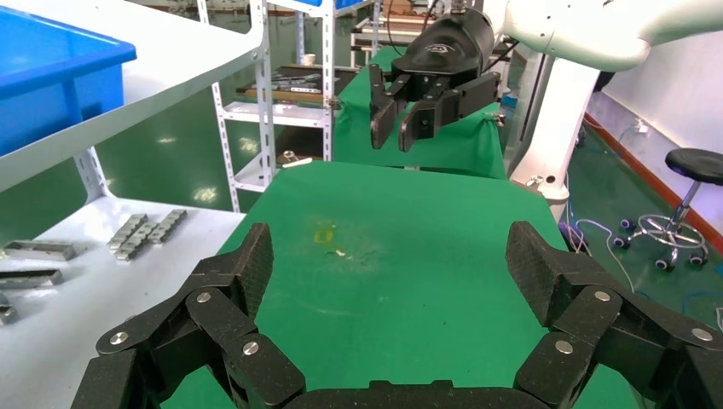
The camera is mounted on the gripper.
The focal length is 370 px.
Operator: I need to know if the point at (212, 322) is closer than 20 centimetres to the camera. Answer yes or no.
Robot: Yes
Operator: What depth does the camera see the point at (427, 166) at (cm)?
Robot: 259.6
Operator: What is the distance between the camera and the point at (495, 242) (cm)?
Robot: 65.8
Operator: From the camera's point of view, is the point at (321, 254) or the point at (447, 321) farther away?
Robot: point at (321, 254)
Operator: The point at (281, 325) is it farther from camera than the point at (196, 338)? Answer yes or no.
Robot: Yes
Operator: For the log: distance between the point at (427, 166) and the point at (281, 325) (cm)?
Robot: 222.7
